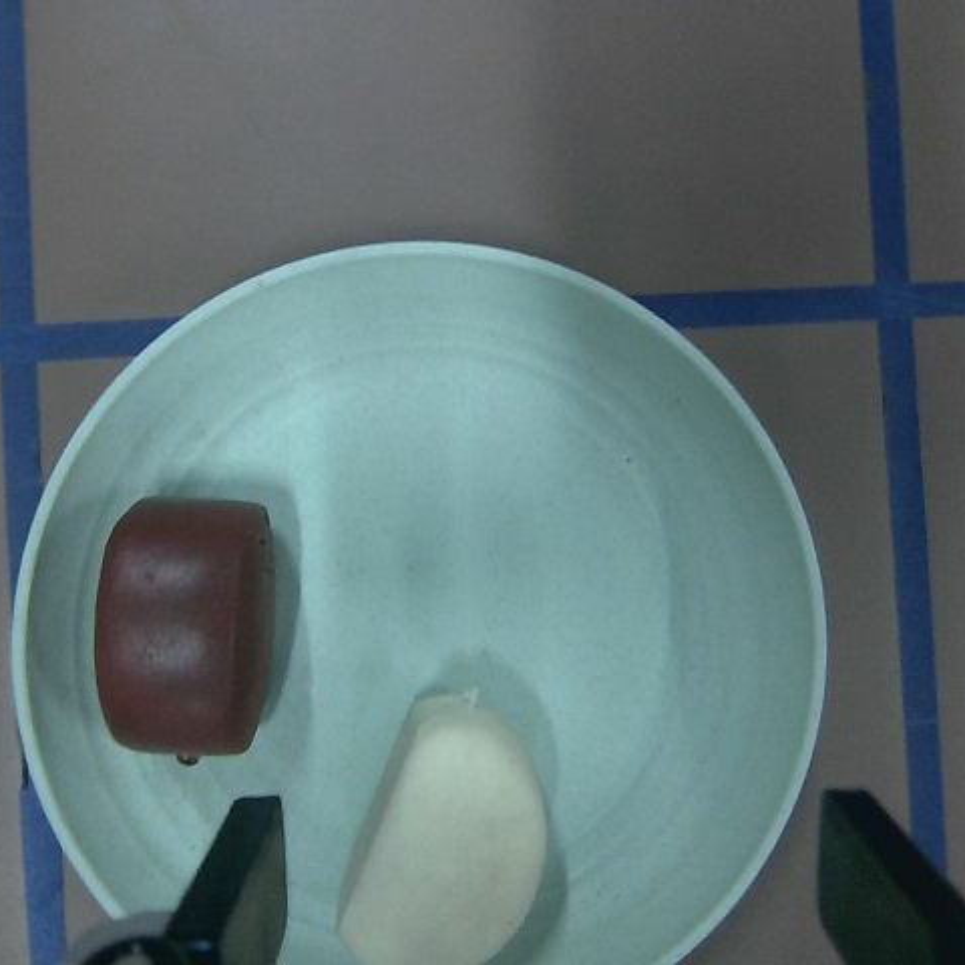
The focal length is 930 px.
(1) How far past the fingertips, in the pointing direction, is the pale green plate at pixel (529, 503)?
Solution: 0.10 m.
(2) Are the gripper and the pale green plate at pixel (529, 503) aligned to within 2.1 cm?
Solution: No.
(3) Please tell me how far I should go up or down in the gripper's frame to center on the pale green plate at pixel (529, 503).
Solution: Up: 0.04 m.
